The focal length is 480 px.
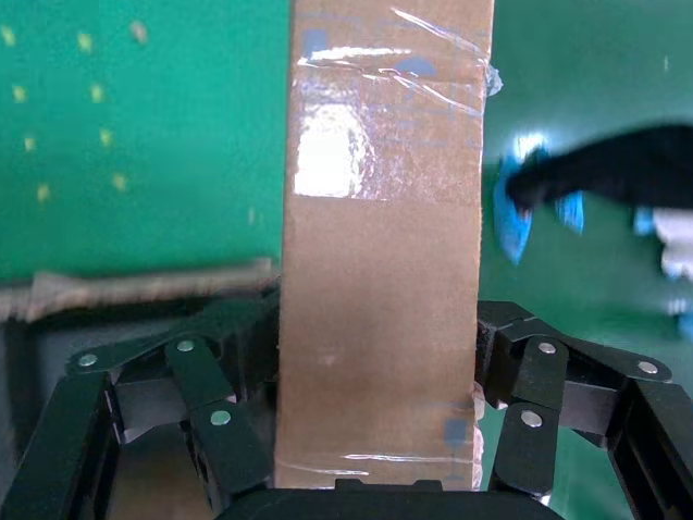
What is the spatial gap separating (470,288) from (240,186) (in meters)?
0.462

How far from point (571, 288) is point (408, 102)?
95.6 cm

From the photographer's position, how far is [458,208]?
120 millimetres

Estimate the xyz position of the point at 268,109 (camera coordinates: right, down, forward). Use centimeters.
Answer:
(-9.2, -17.7, 55.6)

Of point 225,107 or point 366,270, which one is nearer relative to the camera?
point 366,270

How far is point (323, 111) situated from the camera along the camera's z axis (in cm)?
11.6

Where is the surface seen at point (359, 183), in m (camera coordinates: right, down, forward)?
(0.003, -0.019, 0.118)

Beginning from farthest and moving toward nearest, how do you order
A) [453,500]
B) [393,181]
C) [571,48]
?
[571,48], [393,181], [453,500]

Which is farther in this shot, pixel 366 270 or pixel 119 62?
pixel 119 62

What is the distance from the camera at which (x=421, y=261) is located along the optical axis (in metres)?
0.120

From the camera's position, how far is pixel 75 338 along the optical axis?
505mm

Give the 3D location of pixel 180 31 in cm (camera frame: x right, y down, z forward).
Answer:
(-18.3, -25.2, 51.8)

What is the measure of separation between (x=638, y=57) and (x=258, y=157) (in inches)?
32.05

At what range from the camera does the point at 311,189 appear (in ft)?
0.383

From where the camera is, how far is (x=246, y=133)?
547mm

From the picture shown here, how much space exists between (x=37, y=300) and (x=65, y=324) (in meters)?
0.052

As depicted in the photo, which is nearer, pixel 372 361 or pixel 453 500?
pixel 453 500

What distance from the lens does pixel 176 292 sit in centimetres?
51.3

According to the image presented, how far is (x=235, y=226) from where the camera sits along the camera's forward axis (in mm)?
547

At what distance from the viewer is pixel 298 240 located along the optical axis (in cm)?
11.7

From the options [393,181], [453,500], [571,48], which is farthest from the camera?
[571,48]

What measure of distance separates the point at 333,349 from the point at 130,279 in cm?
45.2

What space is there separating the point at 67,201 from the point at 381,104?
47.0 cm
